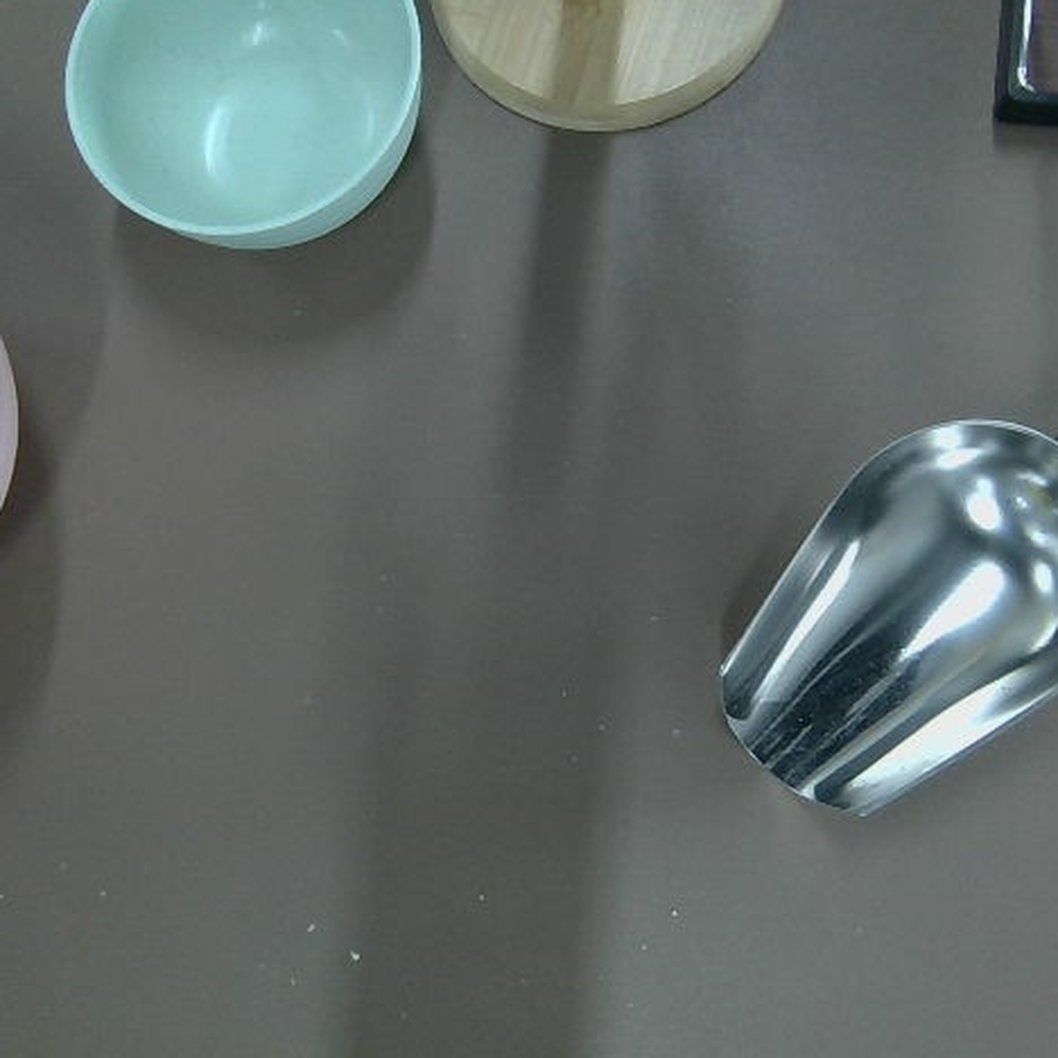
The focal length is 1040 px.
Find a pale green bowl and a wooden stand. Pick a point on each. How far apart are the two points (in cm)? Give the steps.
Pale green bowl: pixel (240, 107), depth ≈ 43.2 cm
Wooden stand: pixel (573, 50), depth ≈ 42.1 cm
Gap across the image ≈ 13.8 cm
Depth gap = 43.2 - 42.1 = 1.1 cm
Distance = sqrt(gap across the image^2 + depth gap^2) = sqrt(13.8^2 + 1.1^2) = 13.8 cm
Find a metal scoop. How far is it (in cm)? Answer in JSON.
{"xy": [955, 588], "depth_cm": 35.9}
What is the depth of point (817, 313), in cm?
40.5
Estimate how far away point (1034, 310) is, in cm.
39.7
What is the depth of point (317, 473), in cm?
41.4
